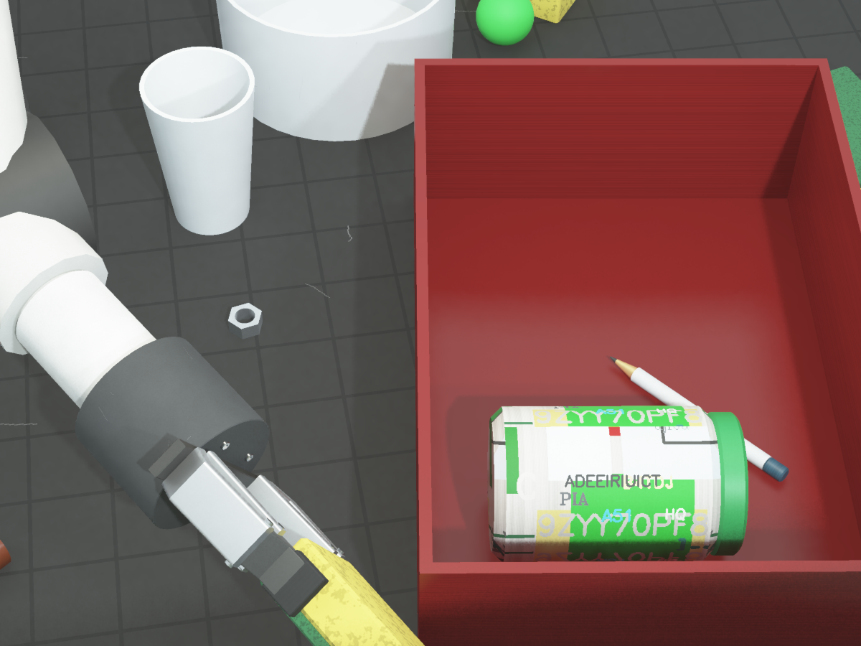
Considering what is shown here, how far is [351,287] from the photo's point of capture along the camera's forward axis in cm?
109.4

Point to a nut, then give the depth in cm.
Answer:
(243, 314), 107.1 cm

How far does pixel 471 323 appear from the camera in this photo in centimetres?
107.0

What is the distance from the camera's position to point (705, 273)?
1.101 m

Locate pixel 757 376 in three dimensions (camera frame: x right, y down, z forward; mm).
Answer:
(202, 33, 1044)

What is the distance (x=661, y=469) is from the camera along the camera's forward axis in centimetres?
89.6

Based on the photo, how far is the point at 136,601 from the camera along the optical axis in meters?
0.937

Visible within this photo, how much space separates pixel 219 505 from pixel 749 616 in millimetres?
272

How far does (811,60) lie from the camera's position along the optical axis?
1063 millimetres

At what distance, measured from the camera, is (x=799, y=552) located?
959 mm

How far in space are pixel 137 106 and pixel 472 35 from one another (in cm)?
25.4

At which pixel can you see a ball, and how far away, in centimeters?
(504, 20), 122.4 centimeters

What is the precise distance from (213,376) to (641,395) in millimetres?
301

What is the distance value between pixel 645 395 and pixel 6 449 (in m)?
0.386

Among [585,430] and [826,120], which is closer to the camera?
[585,430]

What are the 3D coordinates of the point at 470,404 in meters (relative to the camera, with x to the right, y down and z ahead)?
(0.024, 0.050, 1.027)

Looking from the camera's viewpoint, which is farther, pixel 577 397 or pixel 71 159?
pixel 71 159

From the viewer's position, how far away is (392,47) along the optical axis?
1132mm

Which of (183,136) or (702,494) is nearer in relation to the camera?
(702,494)
